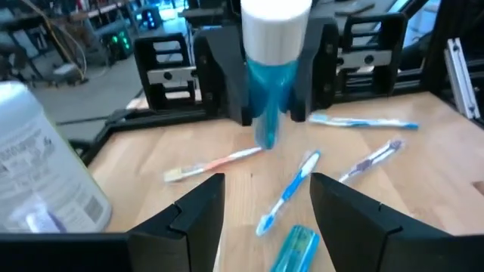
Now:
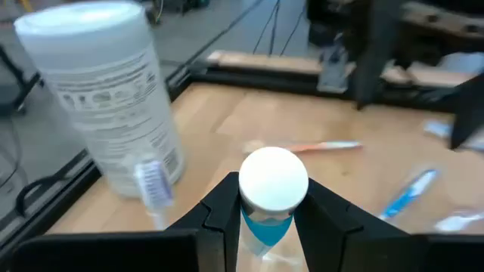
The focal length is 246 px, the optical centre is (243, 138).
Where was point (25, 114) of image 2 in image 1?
out of view
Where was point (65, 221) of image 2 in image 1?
out of view
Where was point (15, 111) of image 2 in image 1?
out of view
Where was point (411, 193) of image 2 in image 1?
[301, 175]
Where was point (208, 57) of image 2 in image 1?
[127, 107]
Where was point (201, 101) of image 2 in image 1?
[123, 148]
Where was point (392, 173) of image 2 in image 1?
[288, 163]
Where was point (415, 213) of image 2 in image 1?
[306, 189]
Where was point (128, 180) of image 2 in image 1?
hidden
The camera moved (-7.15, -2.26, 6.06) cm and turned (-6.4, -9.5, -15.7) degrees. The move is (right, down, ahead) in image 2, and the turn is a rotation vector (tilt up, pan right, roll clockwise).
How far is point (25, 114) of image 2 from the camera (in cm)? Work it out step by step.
Same point in image 1: out of view, so can't triangulate
Depth by eye: about 207.0 cm
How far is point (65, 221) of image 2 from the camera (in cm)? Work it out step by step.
Same point in image 1: out of view, so can't triangulate
Depth by eye: about 29.9 cm
